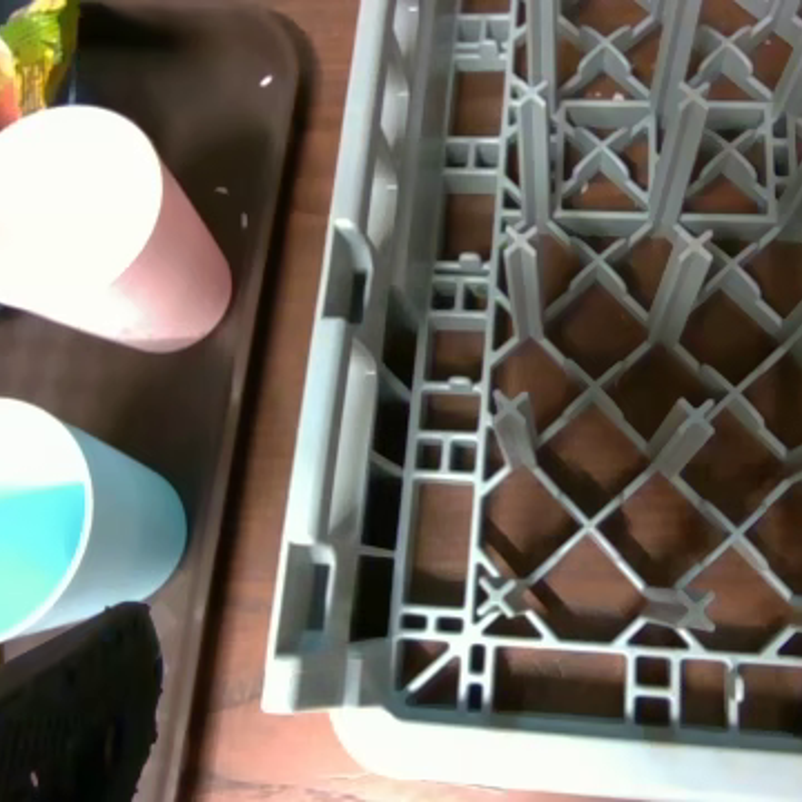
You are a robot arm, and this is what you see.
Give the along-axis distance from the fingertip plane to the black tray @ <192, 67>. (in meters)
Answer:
0.323 m.
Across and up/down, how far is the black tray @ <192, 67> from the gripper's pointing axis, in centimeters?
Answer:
Left by 15.7 cm; up by 7.2 cm.
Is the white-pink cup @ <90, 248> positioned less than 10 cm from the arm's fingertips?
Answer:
Nope.
